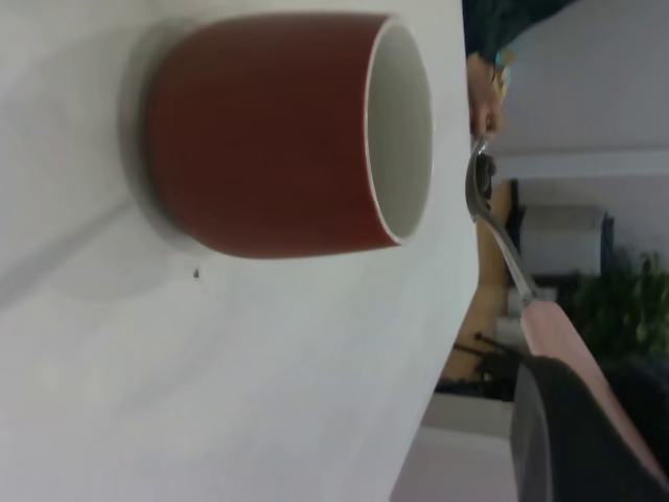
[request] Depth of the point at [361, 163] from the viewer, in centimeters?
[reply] 20.1cm.
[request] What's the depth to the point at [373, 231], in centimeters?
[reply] 21.6cm.
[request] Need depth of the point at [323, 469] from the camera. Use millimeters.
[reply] 390mm.
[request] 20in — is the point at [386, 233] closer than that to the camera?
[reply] Yes.
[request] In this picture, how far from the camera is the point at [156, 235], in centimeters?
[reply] 24.5cm.
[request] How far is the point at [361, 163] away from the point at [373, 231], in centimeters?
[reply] 2.6cm.
